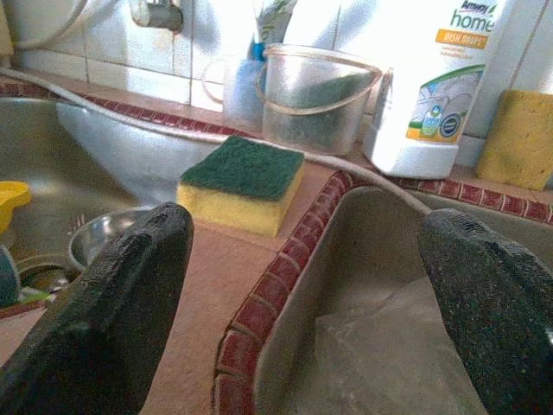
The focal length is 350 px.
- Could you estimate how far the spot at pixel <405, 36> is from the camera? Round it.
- 30 centimetres
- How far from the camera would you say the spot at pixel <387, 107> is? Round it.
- 32 centimetres
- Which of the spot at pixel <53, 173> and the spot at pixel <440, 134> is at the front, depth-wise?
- The spot at pixel <440, 134>
